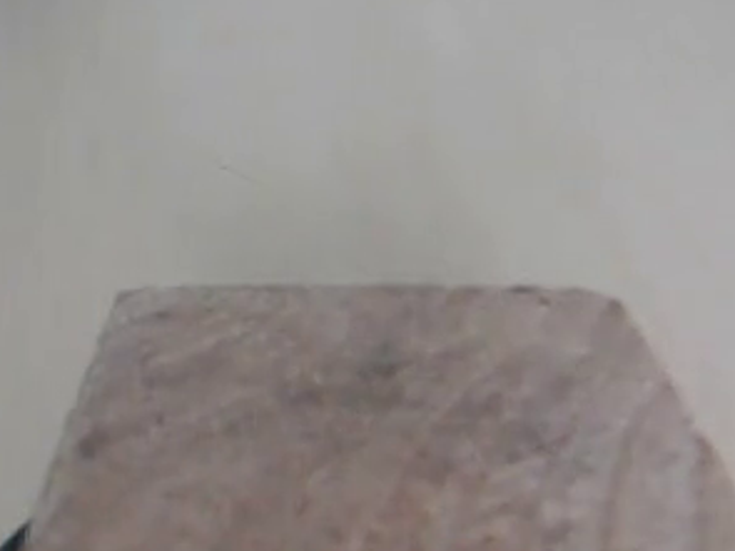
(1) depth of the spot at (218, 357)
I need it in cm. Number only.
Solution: 9.8
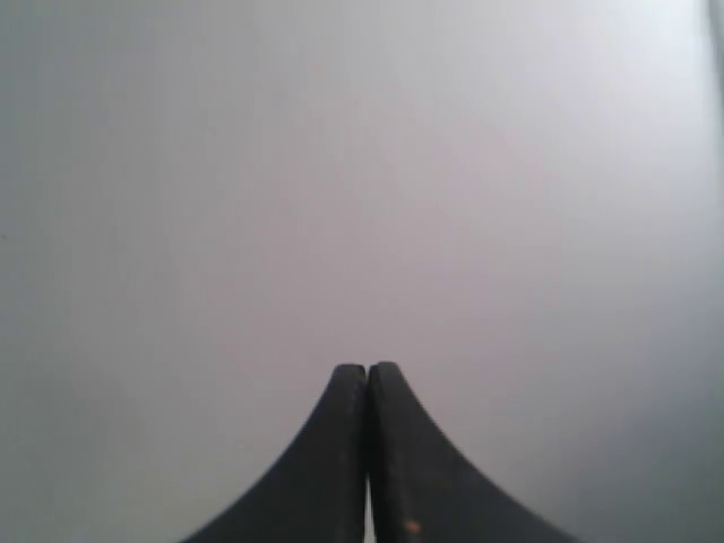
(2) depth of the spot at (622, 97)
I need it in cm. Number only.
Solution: 49.7
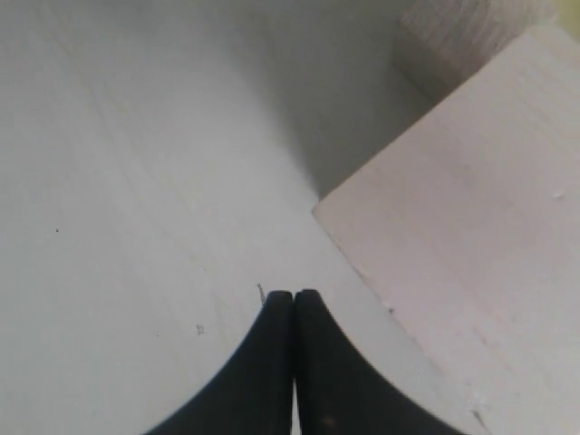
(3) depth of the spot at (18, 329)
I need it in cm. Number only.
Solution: 21.9
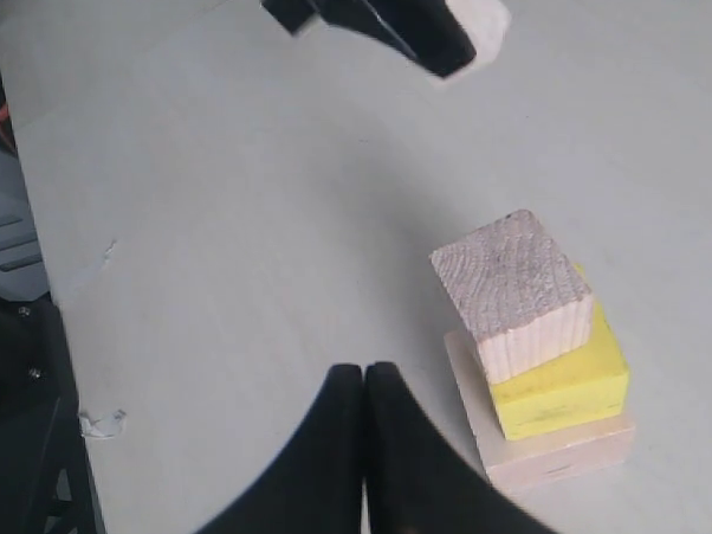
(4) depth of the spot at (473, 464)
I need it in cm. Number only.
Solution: 38.9
